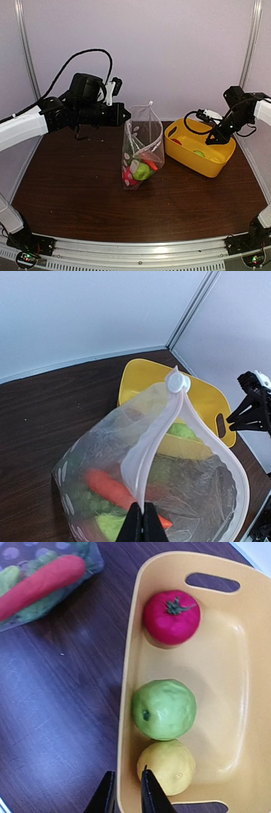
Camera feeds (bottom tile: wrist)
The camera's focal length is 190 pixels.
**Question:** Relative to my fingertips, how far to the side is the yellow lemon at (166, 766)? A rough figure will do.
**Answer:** 2 inches to the right

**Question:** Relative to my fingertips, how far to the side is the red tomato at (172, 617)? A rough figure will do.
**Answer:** 2 inches to the right

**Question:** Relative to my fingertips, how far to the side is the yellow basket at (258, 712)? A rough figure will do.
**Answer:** 8 inches to the right

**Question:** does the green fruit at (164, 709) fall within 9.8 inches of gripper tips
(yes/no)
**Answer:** yes

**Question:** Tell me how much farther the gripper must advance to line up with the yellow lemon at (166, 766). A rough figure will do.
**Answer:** ~3 inches

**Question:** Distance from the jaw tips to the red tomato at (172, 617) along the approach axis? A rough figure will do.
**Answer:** ~7 inches

